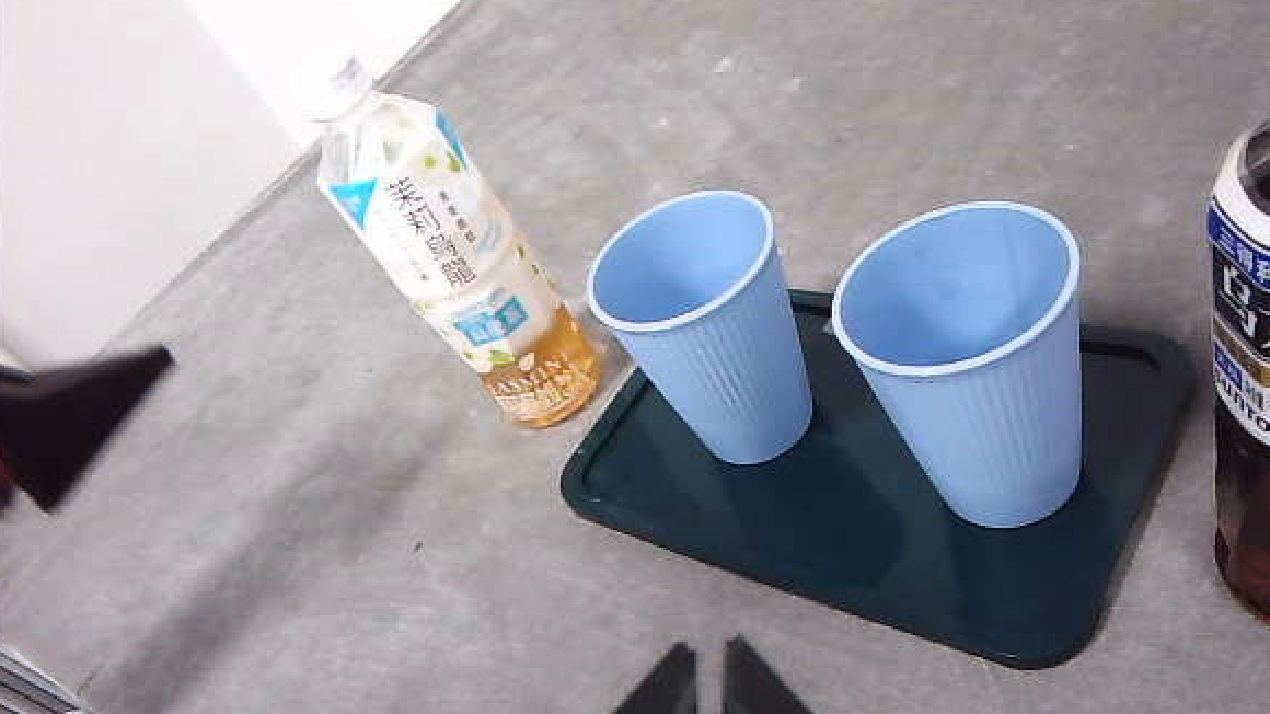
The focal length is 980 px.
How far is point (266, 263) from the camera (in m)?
0.81
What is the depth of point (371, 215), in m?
0.44
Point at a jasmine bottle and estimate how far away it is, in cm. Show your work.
Position in the image: (449, 244)
Edges: (330, 85), (579, 408)
Size in pixels = √((579 − 330)² + (408 − 85)²) = 408 px
Actual size ≈ 20.1 cm
Distance = focal length × actual size / size in pixels = 980 × 20.1 / 408 = 48.3 cm
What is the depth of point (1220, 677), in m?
0.33
